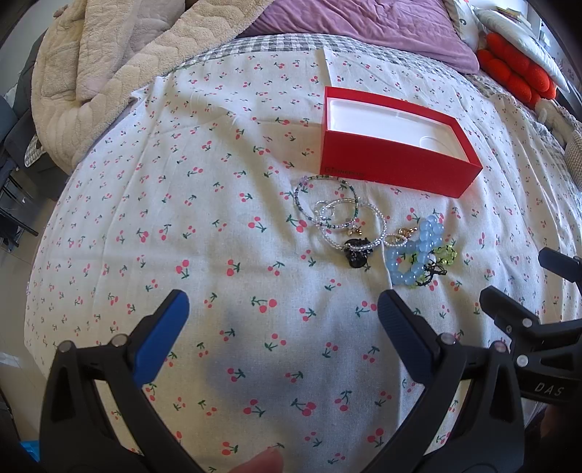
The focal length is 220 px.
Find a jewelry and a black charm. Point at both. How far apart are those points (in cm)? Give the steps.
Jewelry: pixel (306, 179), depth: about 21.4 cm
Black charm: pixel (356, 258), depth: about 17.5 cm
Difference across the image: about 8.1 cm
Depth difference = 21.4 - 17.5 = 3.9 cm
Distance = sqrt(difference across the image^2 + depth difference^2) = sqrt(8.1^2 + 3.9^2) = 9.0 cm
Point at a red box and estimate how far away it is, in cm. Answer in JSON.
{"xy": [445, 170], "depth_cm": 17.6}
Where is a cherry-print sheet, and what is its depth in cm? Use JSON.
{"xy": [283, 357], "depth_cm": 13.8}
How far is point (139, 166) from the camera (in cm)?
25.7
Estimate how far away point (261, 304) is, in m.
0.157
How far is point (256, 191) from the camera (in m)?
0.206
